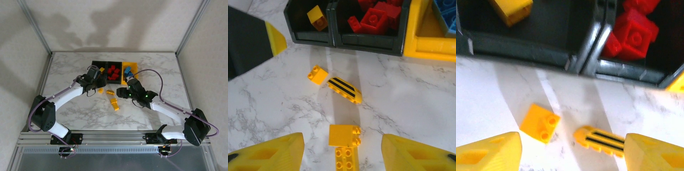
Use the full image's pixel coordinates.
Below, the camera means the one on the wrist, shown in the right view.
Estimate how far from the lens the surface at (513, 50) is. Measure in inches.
6.2
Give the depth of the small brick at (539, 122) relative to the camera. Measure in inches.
7.0
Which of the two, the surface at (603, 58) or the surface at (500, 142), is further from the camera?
surface at (603, 58)
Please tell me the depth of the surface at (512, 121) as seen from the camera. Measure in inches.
7.6
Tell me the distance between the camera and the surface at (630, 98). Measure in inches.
9.5
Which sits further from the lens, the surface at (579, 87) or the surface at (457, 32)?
surface at (579, 87)
